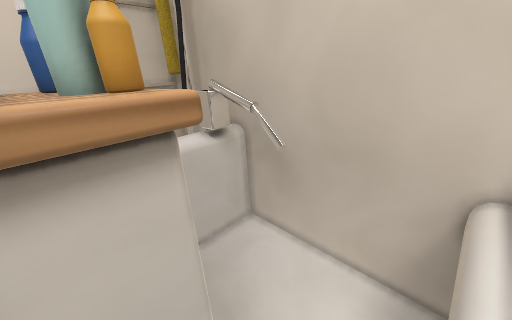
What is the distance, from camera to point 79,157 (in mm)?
202

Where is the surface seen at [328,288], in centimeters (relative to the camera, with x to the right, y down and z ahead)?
(25.9, 46.0, 79.1)

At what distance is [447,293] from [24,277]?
939mm

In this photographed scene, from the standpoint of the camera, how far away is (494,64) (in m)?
0.456

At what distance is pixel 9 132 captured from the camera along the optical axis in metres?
0.147

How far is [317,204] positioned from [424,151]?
1.373ft

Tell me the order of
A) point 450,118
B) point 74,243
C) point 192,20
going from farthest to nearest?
1. point 192,20
2. point 450,118
3. point 74,243

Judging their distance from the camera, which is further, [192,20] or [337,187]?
[192,20]

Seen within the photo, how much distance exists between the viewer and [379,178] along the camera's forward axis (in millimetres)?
689

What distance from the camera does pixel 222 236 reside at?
3.535ft

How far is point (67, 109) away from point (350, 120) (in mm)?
696

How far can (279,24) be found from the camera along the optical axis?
2.531 feet

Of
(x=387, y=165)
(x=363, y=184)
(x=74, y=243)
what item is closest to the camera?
(x=74, y=243)

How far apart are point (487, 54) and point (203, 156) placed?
87.6cm

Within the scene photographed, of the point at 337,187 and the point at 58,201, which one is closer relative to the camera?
the point at 58,201

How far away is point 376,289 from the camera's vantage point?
0.777m

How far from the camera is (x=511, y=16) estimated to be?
0.423m

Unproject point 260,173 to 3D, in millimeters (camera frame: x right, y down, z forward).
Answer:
(22, 66, 1087)

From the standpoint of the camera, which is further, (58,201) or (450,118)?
(450,118)

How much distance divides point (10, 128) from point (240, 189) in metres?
1.018

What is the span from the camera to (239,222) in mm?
1171

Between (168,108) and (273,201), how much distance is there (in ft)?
3.003

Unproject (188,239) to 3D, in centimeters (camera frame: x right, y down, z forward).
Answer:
(-9.4, 11.1, 30.9)
